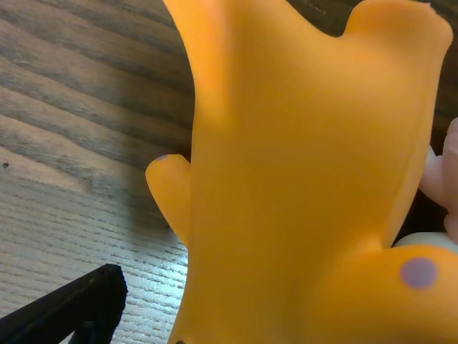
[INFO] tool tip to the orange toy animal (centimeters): 3.5
